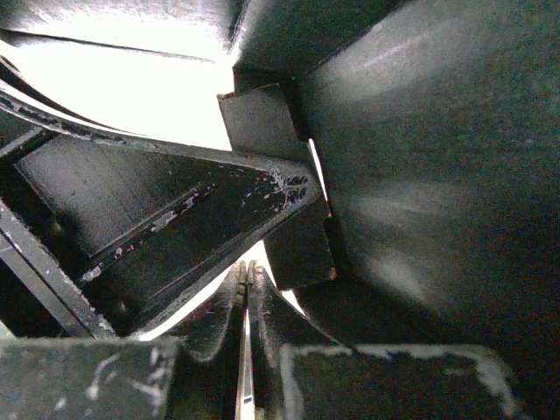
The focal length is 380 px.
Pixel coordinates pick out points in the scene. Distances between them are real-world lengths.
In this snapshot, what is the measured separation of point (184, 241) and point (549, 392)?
9.1 cm

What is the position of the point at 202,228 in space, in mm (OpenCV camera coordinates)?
(-24, 6, 115)

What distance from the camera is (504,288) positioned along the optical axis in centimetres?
6.7

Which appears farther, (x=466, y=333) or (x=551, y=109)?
(x=466, y=333)

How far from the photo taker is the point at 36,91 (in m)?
0.12

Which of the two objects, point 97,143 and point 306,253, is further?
point 306,253

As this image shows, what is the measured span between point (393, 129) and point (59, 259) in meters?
0.09

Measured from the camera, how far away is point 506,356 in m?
0.07

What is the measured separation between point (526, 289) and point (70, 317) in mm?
100

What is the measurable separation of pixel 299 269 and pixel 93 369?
0.401 feet

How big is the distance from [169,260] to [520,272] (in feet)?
0.29

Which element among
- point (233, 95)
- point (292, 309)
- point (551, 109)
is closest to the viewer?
point (551, 109)

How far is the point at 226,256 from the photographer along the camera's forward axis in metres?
0.12

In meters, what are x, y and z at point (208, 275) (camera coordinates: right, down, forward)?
(-0.022, 0.020, 0.115)

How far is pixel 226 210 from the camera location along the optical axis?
116 millimetres

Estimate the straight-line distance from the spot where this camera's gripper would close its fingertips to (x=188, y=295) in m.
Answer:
0.04

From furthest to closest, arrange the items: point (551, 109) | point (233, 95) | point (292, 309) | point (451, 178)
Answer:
1. point (233, 95)
2. point (292, 309)
3. point (451, 178)
4. point (551, 109)

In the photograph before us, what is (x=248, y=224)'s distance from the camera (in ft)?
0.39

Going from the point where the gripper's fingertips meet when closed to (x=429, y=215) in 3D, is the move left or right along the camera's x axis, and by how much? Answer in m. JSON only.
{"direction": "right", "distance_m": 0.044}

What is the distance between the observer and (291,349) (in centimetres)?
3.4

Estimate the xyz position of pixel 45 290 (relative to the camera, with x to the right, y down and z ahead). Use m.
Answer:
(-0.059, 0.020, 0.092)

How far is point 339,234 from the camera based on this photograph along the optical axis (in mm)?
146

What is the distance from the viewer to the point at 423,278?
0.305ft

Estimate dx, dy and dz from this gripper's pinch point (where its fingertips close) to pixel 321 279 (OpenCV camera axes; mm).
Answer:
(29, 6, 3)

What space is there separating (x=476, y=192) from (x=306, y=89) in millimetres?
82
